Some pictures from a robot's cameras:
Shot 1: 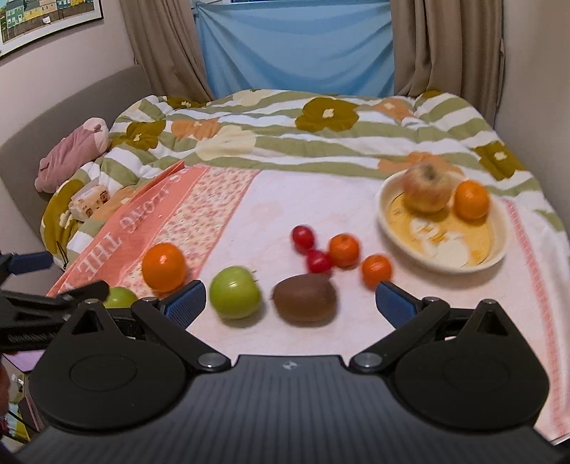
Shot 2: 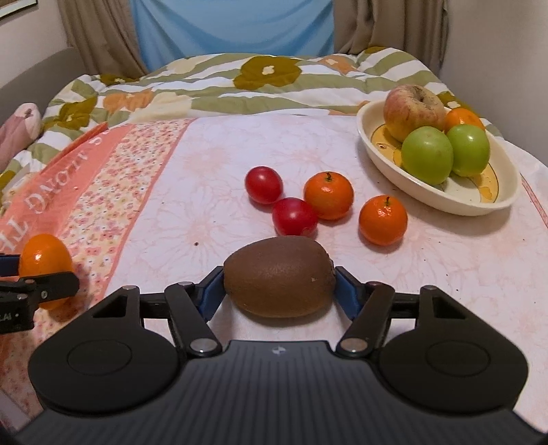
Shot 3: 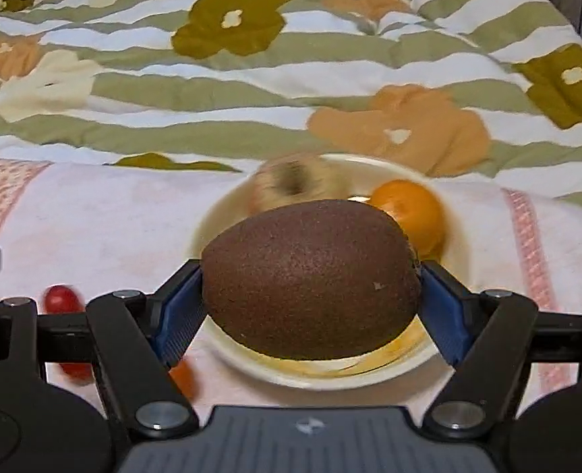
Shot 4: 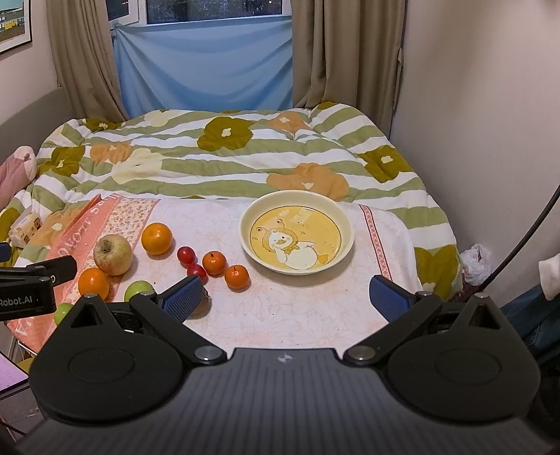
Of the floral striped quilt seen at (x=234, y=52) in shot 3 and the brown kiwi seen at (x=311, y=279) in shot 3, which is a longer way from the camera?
the floral striped quilt
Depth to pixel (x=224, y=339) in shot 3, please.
approximately 0.30 meters
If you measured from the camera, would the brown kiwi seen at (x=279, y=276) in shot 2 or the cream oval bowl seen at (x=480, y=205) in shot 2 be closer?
the brown kiwi
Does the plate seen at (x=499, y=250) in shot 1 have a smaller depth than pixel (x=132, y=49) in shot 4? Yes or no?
yes
